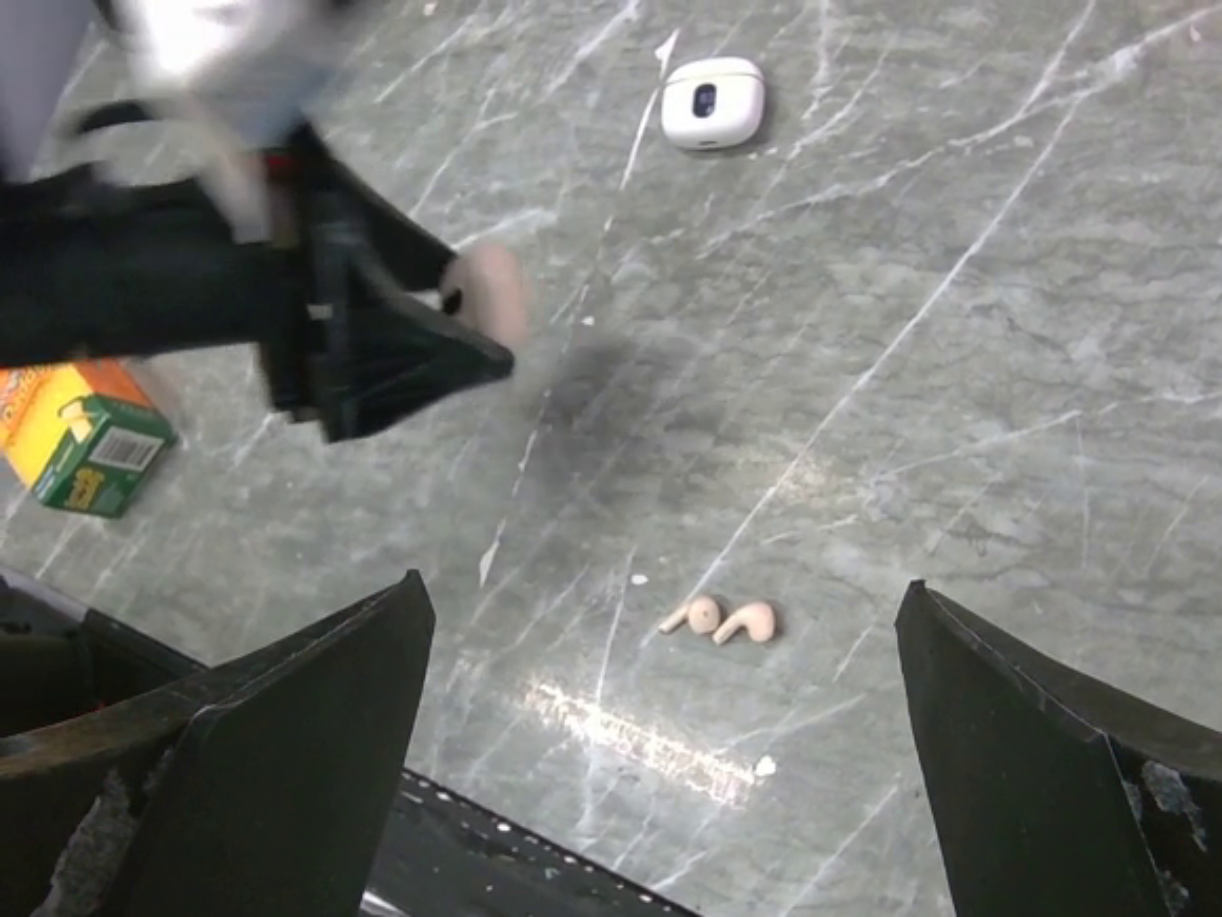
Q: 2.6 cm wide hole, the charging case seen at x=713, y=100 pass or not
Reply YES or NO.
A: NO.
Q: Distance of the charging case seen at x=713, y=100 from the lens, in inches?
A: ~16.5 in.
